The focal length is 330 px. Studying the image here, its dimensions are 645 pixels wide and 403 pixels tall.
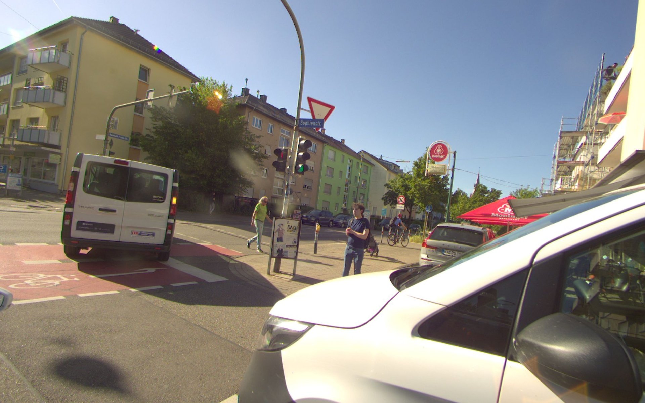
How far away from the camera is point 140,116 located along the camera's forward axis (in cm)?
2836

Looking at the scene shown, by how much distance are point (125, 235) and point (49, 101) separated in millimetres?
24497

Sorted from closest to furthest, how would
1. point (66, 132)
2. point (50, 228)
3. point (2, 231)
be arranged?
point (2, 231)
point (50, 228)
point (66, 132)

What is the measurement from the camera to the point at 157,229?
6.38m

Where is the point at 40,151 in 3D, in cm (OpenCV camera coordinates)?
(-2107, -420, 2462)

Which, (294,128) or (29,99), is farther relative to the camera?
(29,99)

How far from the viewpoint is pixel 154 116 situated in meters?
25.7

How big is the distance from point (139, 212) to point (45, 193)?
24.3 metres

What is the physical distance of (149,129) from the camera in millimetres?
29048

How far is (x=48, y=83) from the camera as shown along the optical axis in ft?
85.3

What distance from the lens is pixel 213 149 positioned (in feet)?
82.6

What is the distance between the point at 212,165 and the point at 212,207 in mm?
6871

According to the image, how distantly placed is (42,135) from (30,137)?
1.41 m

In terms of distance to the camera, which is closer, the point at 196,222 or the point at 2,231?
the point at 2,231

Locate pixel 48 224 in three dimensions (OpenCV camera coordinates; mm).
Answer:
(-7951, 389, 9564)

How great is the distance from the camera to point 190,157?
23013mm

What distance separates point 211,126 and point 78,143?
10.1 metres

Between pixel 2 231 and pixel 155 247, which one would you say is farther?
pixel 2 231

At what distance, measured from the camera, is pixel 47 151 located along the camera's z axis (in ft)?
76.4

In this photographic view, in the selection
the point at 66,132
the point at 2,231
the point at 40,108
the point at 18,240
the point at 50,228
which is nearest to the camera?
the point at 18,240

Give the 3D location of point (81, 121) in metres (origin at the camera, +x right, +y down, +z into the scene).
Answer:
(-18.07, -6.40, 24.67)

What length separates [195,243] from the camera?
10.3 m

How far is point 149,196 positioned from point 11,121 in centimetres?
3573
